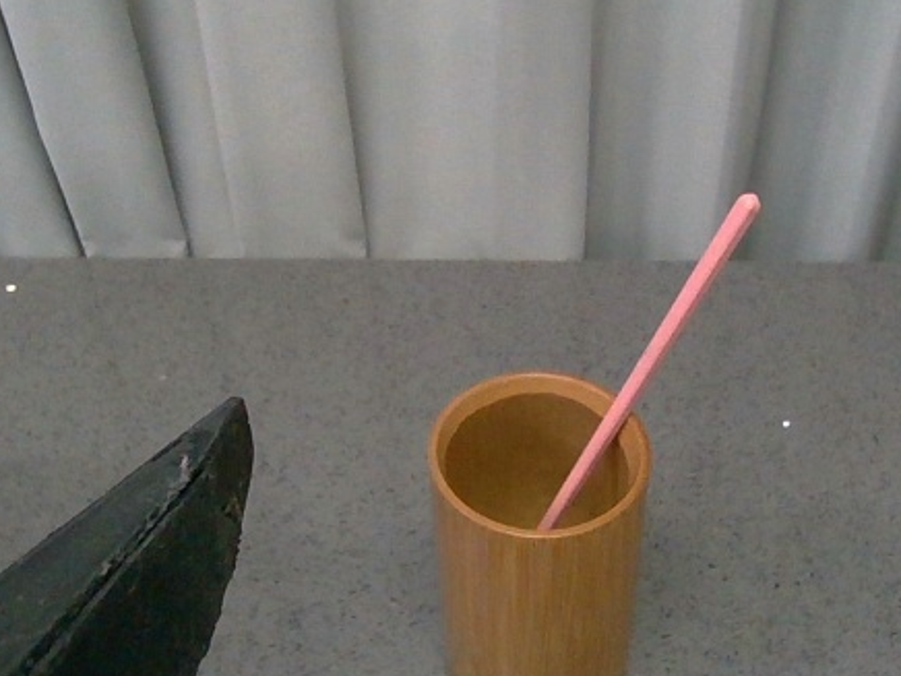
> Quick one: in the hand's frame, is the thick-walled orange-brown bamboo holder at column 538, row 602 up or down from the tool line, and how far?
It's 0.182 metres down.
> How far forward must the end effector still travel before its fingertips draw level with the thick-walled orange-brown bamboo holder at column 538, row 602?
Approximately 0.106 metres.
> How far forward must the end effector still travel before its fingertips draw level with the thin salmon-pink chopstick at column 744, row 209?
Approximately 0.176 metres.
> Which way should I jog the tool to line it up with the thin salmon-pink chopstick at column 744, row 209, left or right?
That's right.
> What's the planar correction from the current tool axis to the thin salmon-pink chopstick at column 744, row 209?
You'd move 0.075 metres right and 0.066 metres down.
